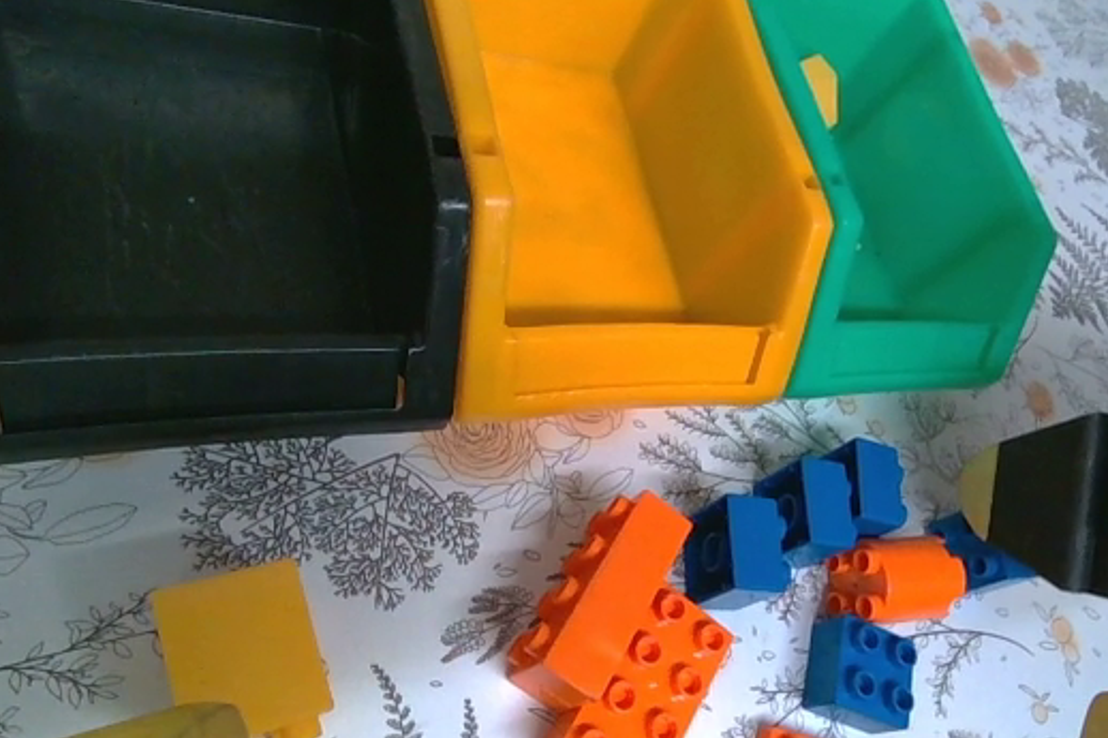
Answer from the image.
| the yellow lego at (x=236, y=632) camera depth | 19.2 cm. |
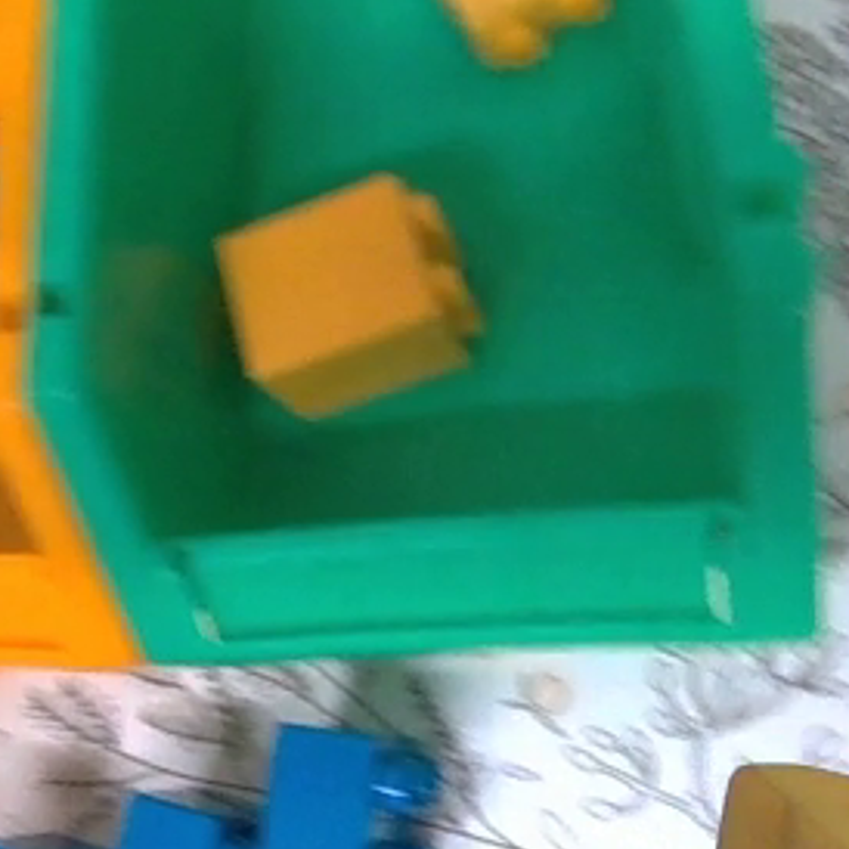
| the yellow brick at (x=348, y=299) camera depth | 23.3 cm. |
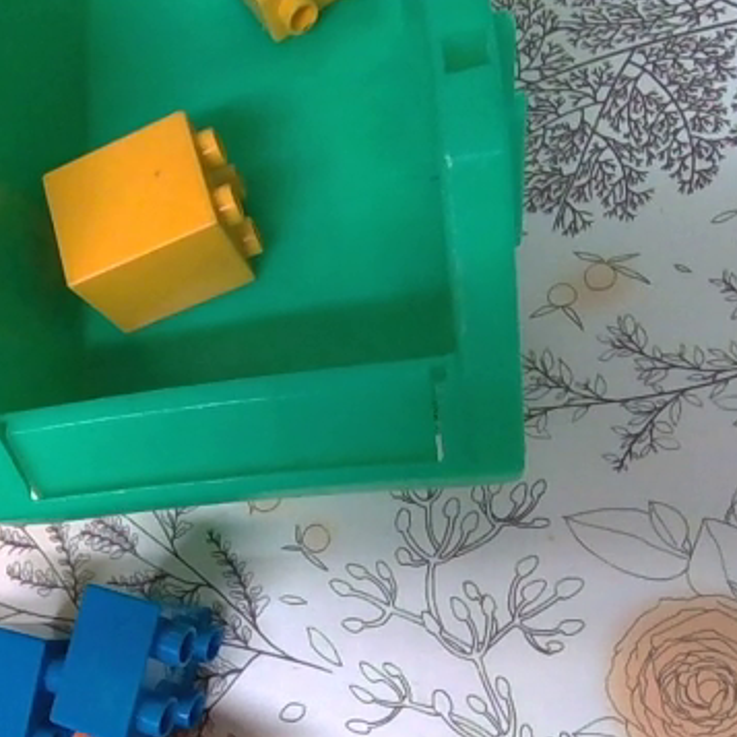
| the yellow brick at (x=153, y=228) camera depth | 18.2 cm. |
